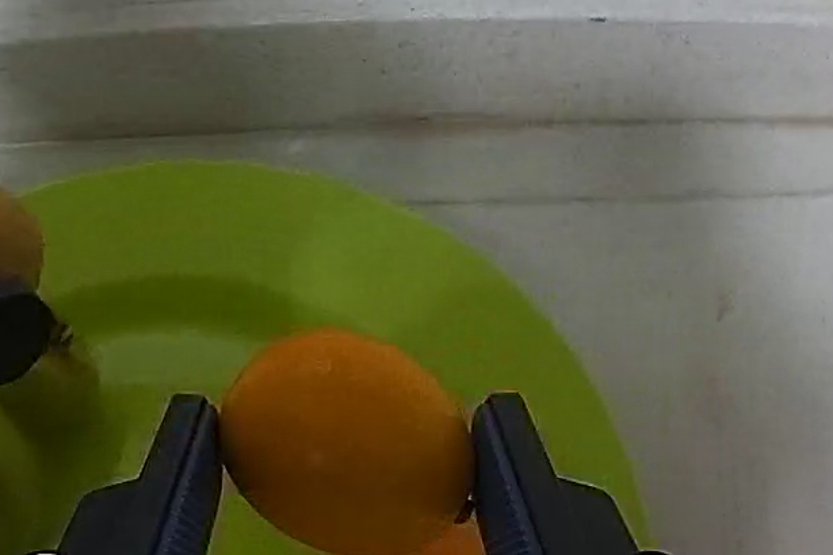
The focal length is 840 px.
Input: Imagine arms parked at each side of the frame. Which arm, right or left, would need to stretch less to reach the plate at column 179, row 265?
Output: left
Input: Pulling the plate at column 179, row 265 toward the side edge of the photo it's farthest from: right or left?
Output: right
